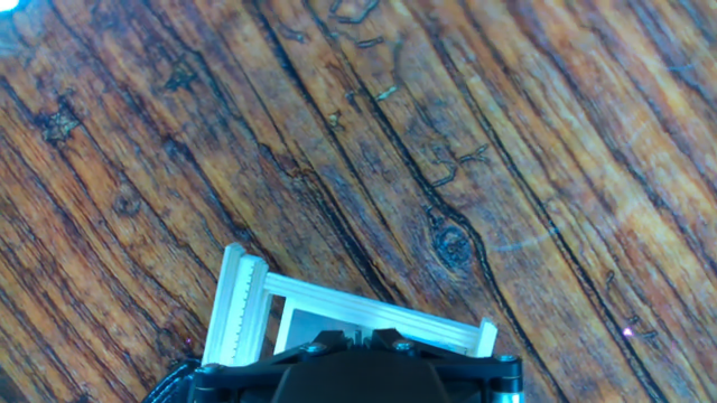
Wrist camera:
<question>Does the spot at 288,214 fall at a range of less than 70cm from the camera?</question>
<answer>Yes.</answer>
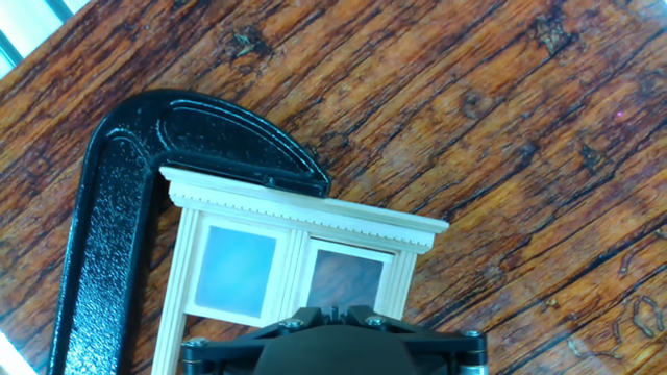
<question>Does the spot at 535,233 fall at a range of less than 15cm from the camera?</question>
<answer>No.</answer>
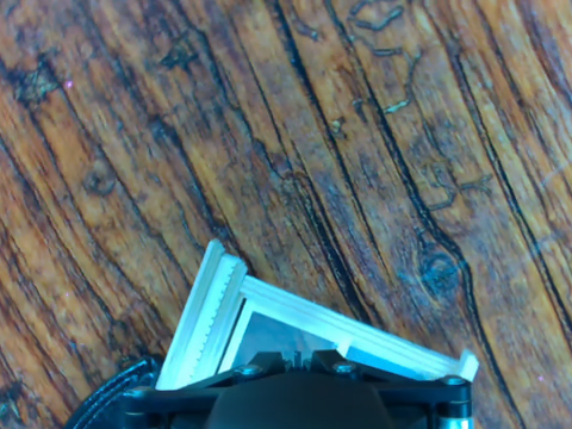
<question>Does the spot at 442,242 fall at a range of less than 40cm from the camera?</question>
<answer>Yes.</answer>
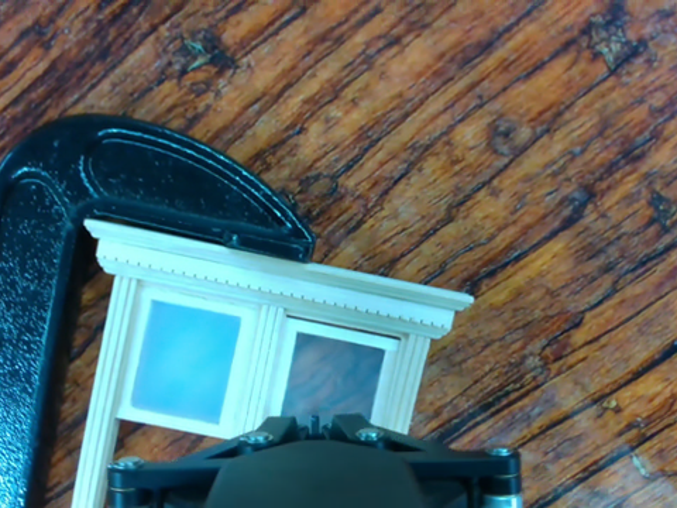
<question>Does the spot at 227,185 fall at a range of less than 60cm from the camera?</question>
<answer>Yes.</answer>
